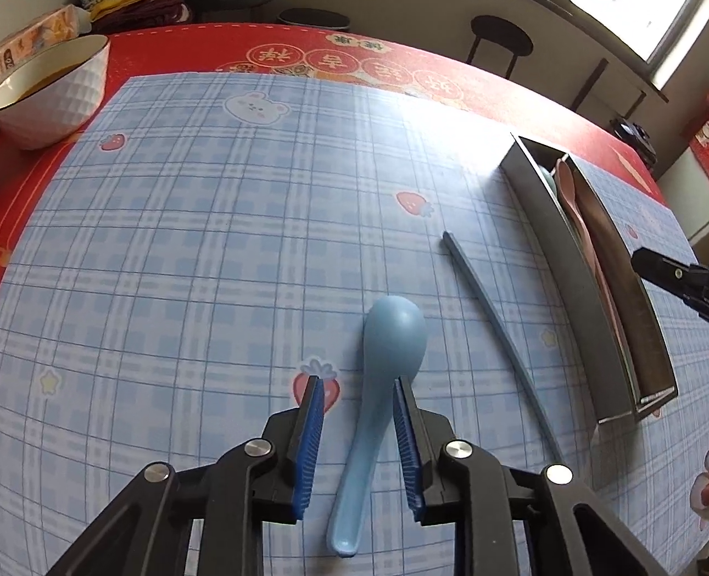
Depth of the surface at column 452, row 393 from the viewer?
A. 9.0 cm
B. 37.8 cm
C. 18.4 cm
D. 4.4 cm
C
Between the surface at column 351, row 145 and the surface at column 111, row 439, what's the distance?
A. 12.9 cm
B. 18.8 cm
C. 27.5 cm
C
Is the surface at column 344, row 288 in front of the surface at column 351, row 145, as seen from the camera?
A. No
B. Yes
B
